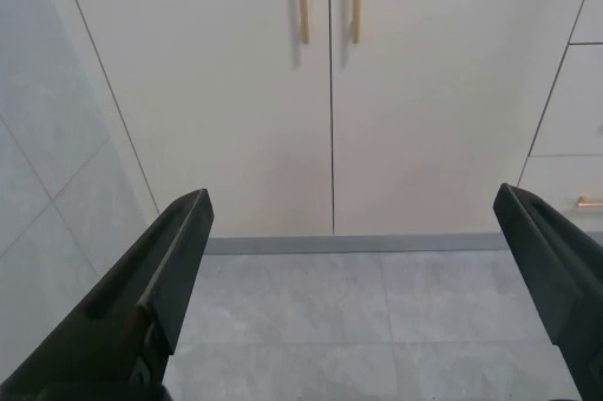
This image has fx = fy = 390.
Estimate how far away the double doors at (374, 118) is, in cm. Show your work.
Actual size: about 81.3 cm
Endpoints: (124, 118), (539, 118)
Size in the image = 539 - 124 = 415 px
Depth = focal length * actual size / size in the image = 390 * 81.3 / 415 = 76.4 cm
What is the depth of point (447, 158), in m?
0.814
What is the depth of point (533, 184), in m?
0.858
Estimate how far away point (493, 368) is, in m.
0.796
